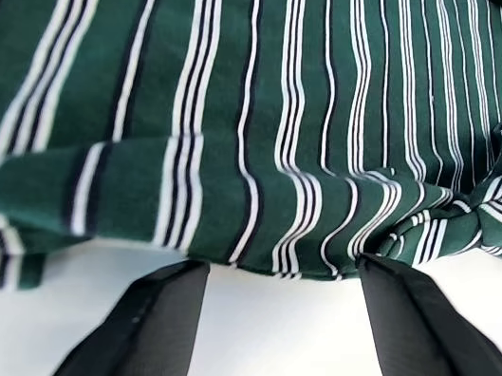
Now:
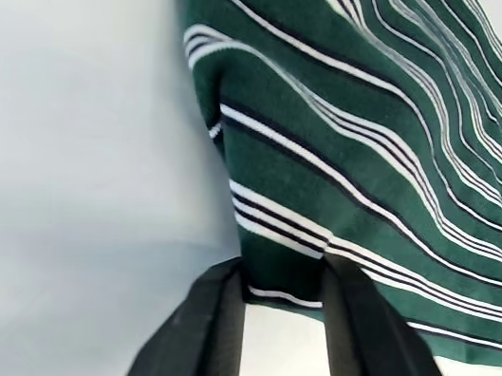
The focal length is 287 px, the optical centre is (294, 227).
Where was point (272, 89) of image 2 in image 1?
moved
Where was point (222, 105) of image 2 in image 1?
moved
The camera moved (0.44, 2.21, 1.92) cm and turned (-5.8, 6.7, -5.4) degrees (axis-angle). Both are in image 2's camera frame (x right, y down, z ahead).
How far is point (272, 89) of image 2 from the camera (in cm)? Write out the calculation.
Match in image 1: it moved, so can't triangulate
Estimated depth: about 9.1 cm
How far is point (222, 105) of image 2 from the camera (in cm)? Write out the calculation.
Match in image 1: it moved, so can't triangulate
Estimated depth: about 8.8 cm
